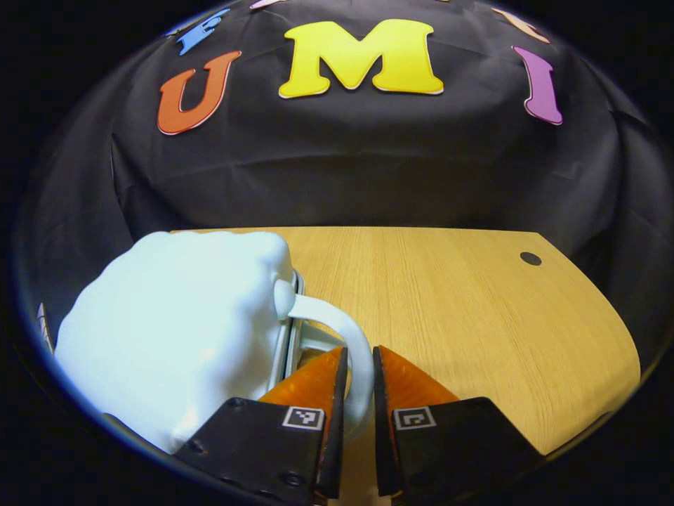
closer to camera: point column 521, row 251 or point column 491, row 207? Return JSON.
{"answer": "point column 521, row 251"}
depth of point column 308, row 208
(Unit: cm) Return JSON.
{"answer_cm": 51.9}
Which has more distance from the camera: point column 507, row 299 or point column 290, row 164? Return JSON.
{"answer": "point column 290, row 164"}
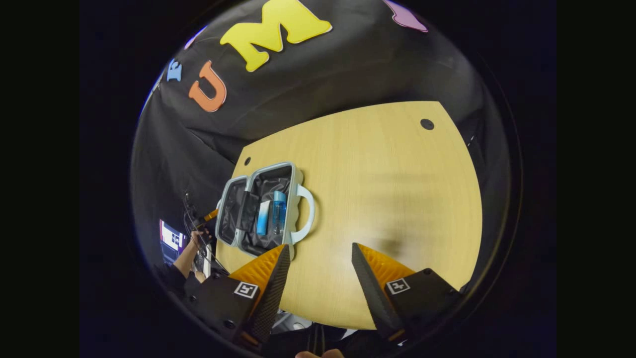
closer to camera: the white-and-blue tube near column 263, row 217 or point column 357, row 223? Return JSON.
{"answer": "point column 357, row 223"}
depth of the wooden table near column 387, row 174
(Unit: cm) Return JSON.
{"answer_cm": 39.9}
Which has more distance from the camera: point column 238, row 187 or point column 384, row 263? Return JSON.
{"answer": "point column 238, row 187"}
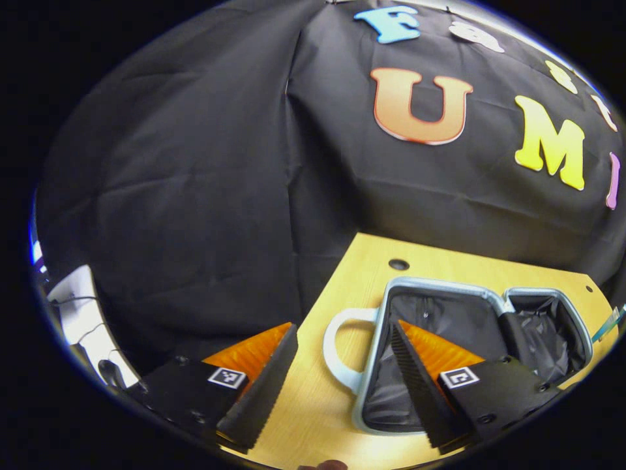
closer to camera: the white handle near column 333, row 349 or point column 297, row 156? Return JSON.
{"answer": "white handle near column 333, row 349"}
depth of the suitcase near column 384, row 365
(Unit: cm) Return JSON.
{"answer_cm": 17.2}
Which has more distance from the camera: point column 220, row 337 or point column 241, row 203? Return JSON.
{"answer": "point column 220, row 337"}
